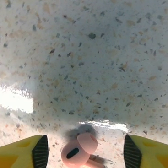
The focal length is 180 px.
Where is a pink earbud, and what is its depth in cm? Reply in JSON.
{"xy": [75, 153], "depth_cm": 10.1}
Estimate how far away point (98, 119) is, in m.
0.109
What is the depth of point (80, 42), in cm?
9.6
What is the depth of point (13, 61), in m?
0.100
